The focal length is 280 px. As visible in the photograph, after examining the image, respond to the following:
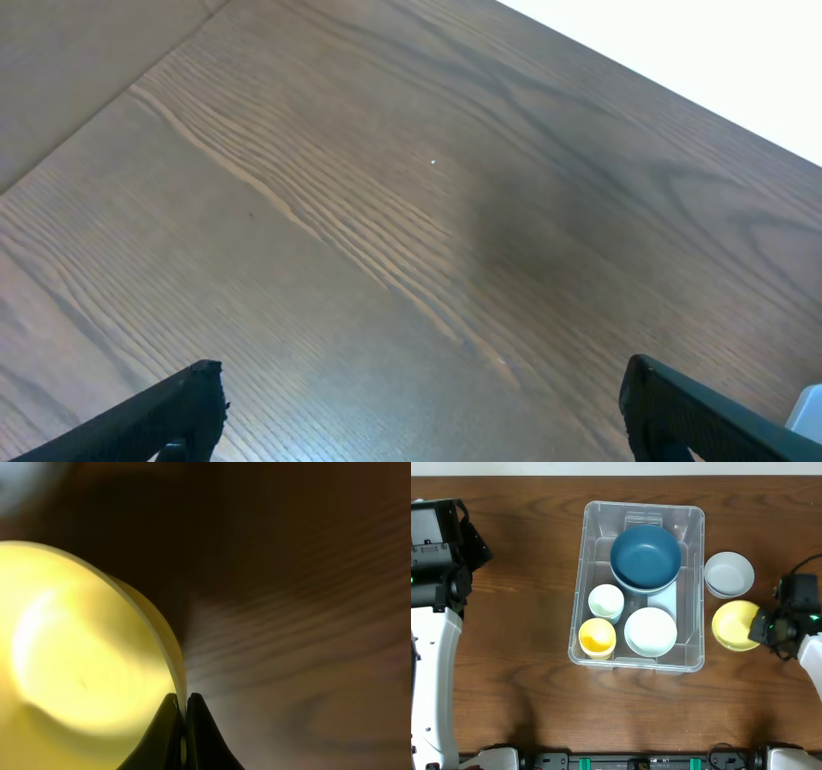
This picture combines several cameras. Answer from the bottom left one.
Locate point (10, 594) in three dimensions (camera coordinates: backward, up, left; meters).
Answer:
(-0.128, 0.011, 0.096)

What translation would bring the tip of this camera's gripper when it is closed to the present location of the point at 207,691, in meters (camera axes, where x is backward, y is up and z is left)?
(-0.078, -0.012, -0.010)

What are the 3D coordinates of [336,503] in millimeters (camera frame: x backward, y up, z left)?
(-161, 63, -72)

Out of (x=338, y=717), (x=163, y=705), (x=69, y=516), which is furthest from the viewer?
(x=338, y=717)

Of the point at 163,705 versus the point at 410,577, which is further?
the point at 410,577

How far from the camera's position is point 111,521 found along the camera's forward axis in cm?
15.7

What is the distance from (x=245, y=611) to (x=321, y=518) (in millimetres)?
67

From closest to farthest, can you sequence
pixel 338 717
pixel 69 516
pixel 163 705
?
pixel 163 705, pixel 69 516, pixel 338 717

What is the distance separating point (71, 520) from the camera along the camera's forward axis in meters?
0.156

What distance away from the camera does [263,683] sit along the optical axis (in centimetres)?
17.3

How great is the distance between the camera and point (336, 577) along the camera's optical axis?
0.547 ft

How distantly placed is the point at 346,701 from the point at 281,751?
51 millimetres

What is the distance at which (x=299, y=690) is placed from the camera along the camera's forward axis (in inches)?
6.89

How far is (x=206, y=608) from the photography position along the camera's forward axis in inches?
6.53

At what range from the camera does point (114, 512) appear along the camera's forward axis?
15.6 cm

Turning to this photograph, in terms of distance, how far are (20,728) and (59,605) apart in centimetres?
6.8

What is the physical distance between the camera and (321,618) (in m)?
0.170

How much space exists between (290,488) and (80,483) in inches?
4.72

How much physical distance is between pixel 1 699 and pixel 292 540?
180mm

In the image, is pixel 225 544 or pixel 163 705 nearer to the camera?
pixel 163 705

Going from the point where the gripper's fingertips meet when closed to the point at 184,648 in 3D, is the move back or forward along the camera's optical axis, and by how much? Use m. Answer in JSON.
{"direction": "forward", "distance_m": 0.074}

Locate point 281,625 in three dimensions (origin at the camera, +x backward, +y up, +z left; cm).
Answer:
(-16.9, -0.6, -4.5)

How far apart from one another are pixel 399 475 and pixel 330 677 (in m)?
0.119

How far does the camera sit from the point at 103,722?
0.481 feet

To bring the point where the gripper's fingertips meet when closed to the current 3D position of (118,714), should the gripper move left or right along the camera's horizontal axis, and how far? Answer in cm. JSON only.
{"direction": "left", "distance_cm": 3.8}

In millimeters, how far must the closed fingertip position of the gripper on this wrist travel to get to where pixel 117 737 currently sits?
71
